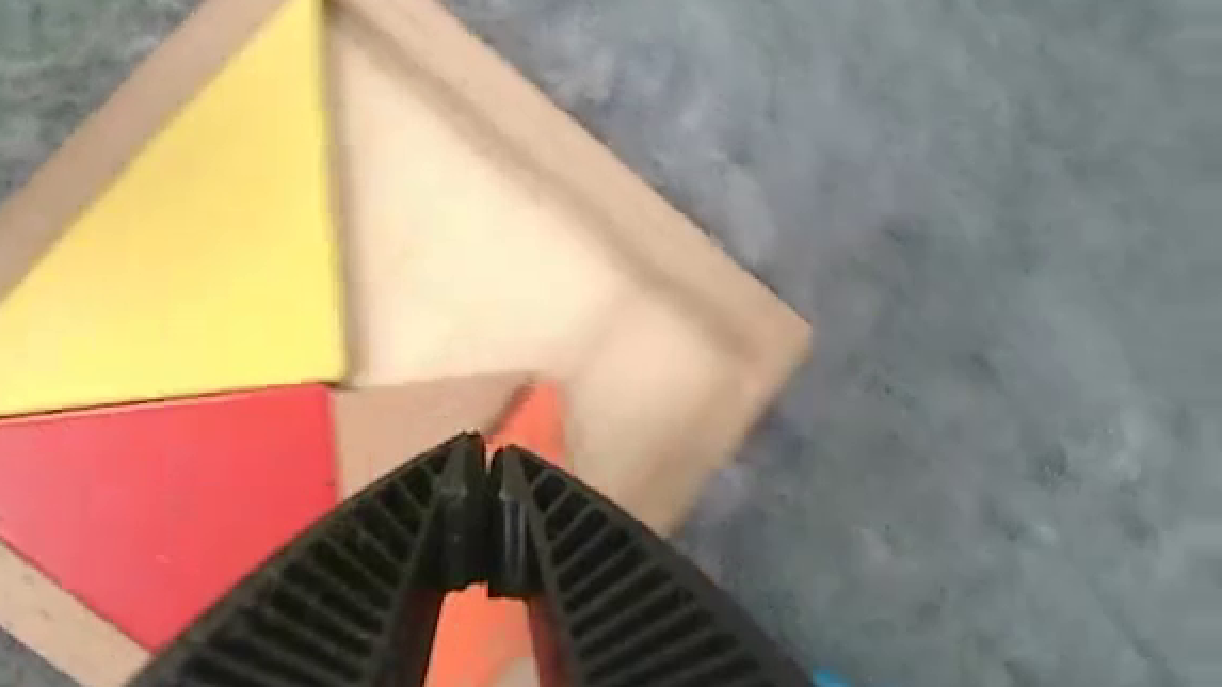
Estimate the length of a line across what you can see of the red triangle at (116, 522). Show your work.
True size ~ 3.6 cm
Edge pixels: (104, 409), (129, 636)
Size in the image = sqrt((129 - 104)**2 + (636 - 409)**2) = 228 px
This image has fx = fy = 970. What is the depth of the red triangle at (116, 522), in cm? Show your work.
Depth = focal length * true size / size in the image = 970 * 3.6 / 228 = 15.3 cm
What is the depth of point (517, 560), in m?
0.12
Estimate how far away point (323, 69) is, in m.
0.17
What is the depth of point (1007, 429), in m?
0.20
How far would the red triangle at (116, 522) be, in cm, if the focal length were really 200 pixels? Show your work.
Depth = focal length * true size / size in the image = 200 * 3.6 / 228 = 3.2 cm
